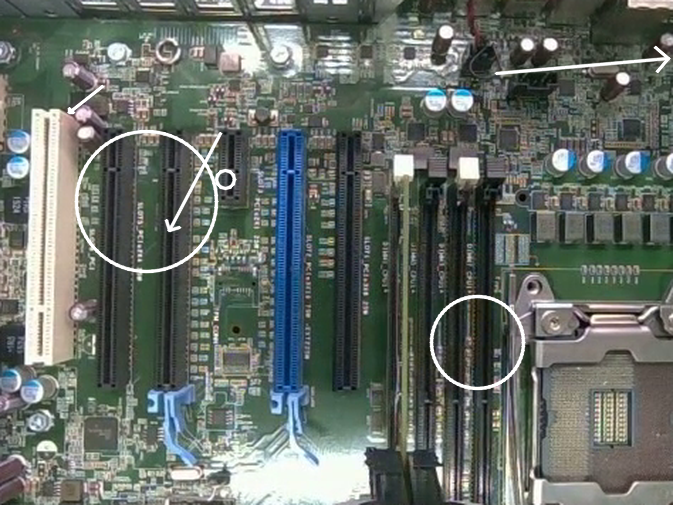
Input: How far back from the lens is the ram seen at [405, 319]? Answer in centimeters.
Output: 19.6
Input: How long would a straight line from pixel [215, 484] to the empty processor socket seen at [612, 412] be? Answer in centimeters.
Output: 14.5
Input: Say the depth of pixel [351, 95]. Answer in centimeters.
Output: 20.6
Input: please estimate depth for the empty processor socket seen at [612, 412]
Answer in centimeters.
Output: 19.4
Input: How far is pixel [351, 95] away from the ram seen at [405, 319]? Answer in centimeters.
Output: 8.4
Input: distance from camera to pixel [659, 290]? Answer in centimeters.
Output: 19.7
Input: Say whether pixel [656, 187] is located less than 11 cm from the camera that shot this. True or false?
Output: False
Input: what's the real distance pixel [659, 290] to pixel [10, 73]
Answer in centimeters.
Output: 25.0
